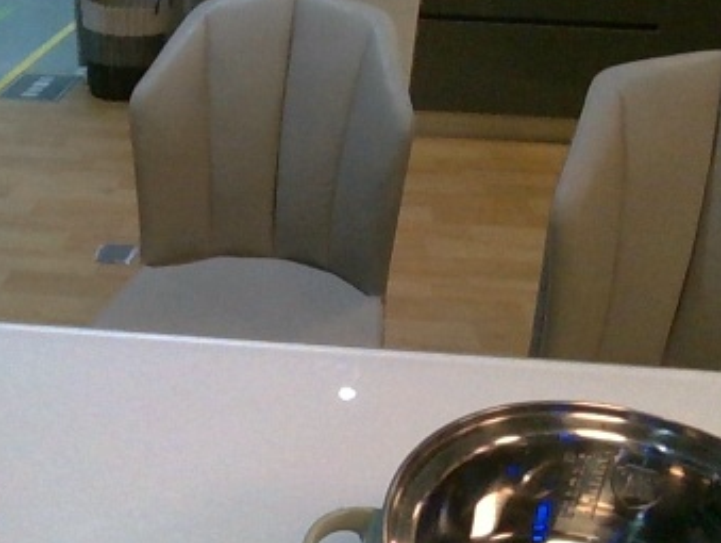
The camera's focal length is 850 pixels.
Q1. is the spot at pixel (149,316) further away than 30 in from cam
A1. yes

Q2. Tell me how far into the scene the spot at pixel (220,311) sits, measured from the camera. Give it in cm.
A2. 141.3 cm

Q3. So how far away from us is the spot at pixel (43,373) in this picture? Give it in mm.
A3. 721 mm

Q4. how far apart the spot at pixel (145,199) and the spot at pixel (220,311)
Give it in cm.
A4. 26.1 cm

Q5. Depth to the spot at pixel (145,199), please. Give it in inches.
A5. 58.9 in

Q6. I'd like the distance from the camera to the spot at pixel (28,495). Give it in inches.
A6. 23.3 in

